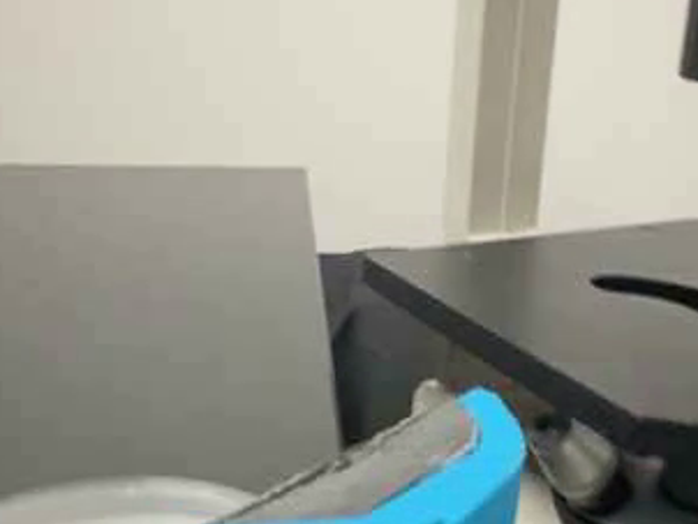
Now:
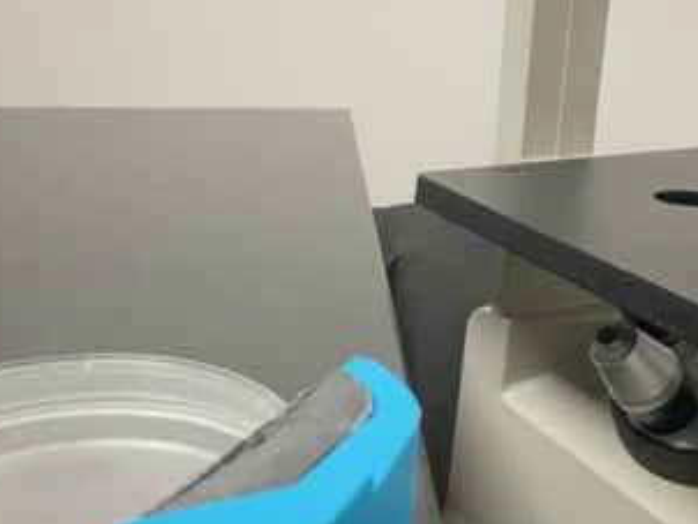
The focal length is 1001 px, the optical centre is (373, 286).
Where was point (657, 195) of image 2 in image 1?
[594, 280]
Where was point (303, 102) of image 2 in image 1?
[264, 149]
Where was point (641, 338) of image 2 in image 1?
[576, 426]
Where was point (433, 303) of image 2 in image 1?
[387, 360]
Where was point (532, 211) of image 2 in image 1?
[474, 302]
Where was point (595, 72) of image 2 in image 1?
[539, 152]
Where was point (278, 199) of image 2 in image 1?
[230, 272]
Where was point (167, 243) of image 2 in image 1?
[118, 322]
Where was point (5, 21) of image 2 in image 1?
out of view
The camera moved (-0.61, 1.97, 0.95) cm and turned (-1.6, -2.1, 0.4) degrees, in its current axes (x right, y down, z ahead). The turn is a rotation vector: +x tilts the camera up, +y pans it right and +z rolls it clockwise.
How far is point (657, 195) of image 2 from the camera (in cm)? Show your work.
In image 1: (594, 280)
Lens distortion: small
With the camera's turn undone = (594, 280) rotated by (1.6, 2.1, -0.4) degrees = (633, 250)
Parallax in y = 250 − 195 = 55 px
Pixels from centre = 250 − 286 = -36 px
Depth = (focal length × move down − pixels from centre × move ahead) ÷ parallax = (1001 × 1.97 − (-36) × 0.95) ÷ 55 = (1971.97 − (-34.2)) ÷ 55 = 2006.17 ÷ 55 = 36.5 cm
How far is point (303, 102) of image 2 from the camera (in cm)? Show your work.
In image 1: (264, 149)
Lens distortion: small
With the camera's turn undone = (264, 149) rotated by (1.6, 2.1, -0.4) degrees = (300, 122)
Parallax in y = 122 − 102 = 20 px
Pixels from centre = 122 − 286 = -164 px
Depth = (focal length × move down − pixels from centre × move ahead) ÷ parallax = (1001 × 1.97 − (-164) × 0.95) ÷ 20 = (1971.97 − (-155.8)) ÷ 20 = 2127.77 ÷ 20 = 106.4 cm
